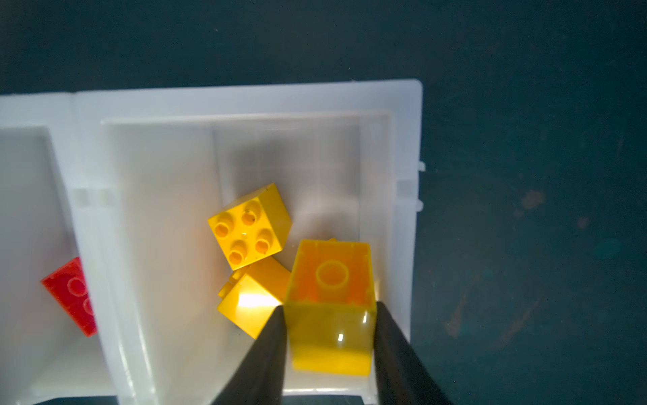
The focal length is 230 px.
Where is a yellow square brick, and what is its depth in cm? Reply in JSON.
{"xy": [252, 293], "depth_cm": 13.6}
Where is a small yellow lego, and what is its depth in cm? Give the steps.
Pixel: (331, 308)
Edge pixels: (285, 302), (376, 310)
Span in pixels = sqrt((376 - 285)^2 + (310 - 302)^2) = 91 px
Physical span: about 3.3 cm
Depth = focal length * physical span / span in pixels = 230 * 3.3 / 91 = 8.3 cm
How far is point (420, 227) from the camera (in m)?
0.17
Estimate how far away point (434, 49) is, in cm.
14.5
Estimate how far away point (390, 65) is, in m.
0.15
